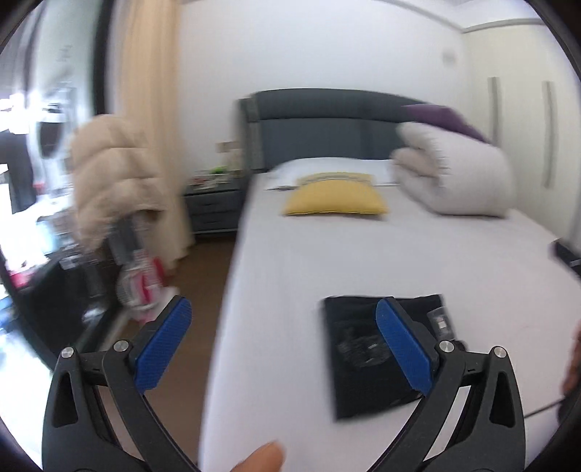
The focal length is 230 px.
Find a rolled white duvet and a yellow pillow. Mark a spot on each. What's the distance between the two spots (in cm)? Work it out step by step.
Rolled white duvet: at (454, 174), depth ≈ 68.4 cm
Yellow pillow: at (334, 197), depth ≈ 85.1 cm
Offset across the image ≈ 48.7 cm
Depth offset = 85.1 - 68.4 = 16.7 cm
Total distance = sqrt(offset across the image^2 + depth offset^2) = sqrt(48.7^2 + 16.7^2) = 51.5 cm
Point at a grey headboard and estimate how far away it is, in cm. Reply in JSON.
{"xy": [327, 123], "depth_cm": 152.1}
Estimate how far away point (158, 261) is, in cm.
139.8
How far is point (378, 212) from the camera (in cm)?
83.0
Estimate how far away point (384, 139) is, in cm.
153.8
